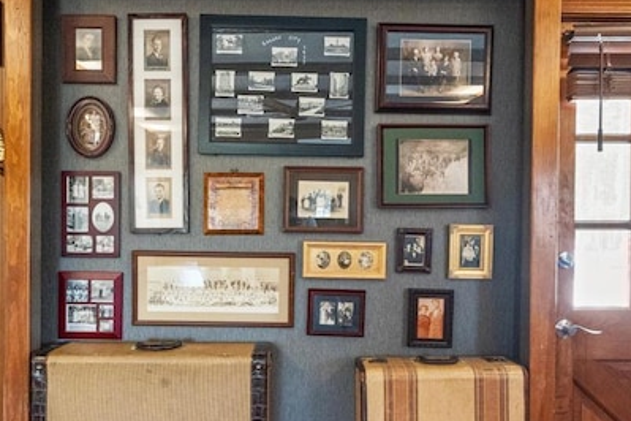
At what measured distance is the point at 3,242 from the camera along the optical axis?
2067 mm

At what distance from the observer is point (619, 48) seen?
2.07 meters

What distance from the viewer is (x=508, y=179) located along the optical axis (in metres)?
2.02

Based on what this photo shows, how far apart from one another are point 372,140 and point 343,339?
0.71m

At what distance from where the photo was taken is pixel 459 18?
2.02 metres

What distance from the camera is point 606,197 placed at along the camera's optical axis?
2181mm

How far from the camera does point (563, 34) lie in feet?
6.72

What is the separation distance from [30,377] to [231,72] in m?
1.21

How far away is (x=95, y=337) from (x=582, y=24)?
2.05 metres

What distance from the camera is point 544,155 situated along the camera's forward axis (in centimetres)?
187

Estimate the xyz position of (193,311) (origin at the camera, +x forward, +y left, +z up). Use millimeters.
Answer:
(1974, 431, -356)

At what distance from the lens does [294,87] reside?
1.99 metres

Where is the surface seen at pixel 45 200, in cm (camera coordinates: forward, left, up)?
(196, 95, 4)

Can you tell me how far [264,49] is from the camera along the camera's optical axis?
199 centimetres

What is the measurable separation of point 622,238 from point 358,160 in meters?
1.07

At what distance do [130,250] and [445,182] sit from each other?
1134mm

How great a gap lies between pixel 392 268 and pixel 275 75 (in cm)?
79

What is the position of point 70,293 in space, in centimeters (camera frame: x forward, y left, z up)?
(196, 87, -29)
